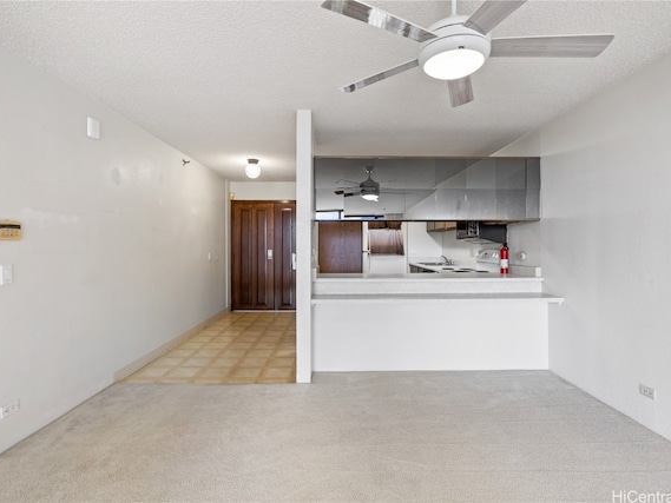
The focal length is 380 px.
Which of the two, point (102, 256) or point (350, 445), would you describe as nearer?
point (350, 445)

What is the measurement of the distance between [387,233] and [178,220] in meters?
4.22

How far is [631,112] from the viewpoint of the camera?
278cm

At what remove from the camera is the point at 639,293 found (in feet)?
8.88

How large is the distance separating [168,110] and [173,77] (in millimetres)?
743

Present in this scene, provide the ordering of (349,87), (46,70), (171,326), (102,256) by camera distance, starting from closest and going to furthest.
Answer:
(349,87), (46,70), (102,256), (171,326)

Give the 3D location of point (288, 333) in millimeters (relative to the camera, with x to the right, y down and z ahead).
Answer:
(-666, 1163, 5411)

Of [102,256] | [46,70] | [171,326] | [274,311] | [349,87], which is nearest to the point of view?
[349,87]

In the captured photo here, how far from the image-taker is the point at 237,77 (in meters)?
2.72

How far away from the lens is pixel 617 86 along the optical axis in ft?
9.50

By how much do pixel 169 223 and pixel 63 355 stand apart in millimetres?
2101

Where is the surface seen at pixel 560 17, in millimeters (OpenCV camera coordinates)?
(1193, -1243, 2053)

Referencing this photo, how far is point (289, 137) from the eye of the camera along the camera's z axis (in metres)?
4.24

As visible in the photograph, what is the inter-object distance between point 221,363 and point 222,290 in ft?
9.37

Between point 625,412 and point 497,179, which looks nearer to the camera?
point 625,412

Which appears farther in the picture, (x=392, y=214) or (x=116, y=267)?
(x=392, y=214)

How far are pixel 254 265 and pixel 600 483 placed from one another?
5.99 metres

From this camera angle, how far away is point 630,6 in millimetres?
1986

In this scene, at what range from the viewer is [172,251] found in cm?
467

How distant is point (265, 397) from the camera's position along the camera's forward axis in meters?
3.12

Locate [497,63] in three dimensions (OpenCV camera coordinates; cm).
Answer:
(109, -127, 260)

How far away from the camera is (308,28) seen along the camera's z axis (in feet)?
7.03

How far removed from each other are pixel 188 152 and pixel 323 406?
367 cm
